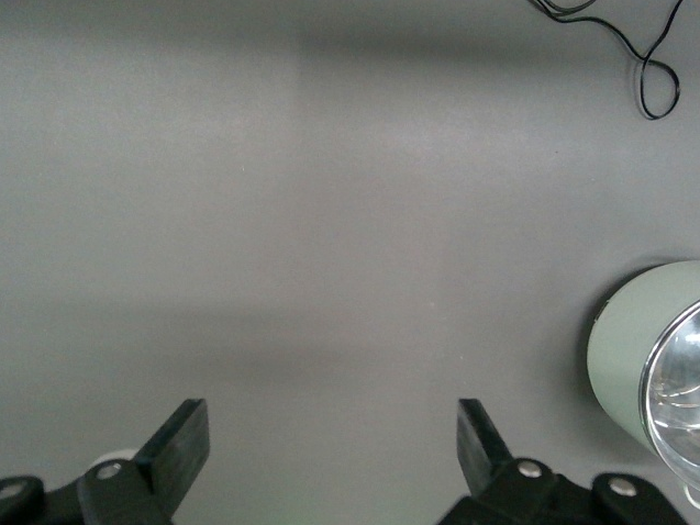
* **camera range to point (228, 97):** 54 cm
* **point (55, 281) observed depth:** 58 cm
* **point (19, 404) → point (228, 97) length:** 53 cm
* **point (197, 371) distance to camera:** 59 cm
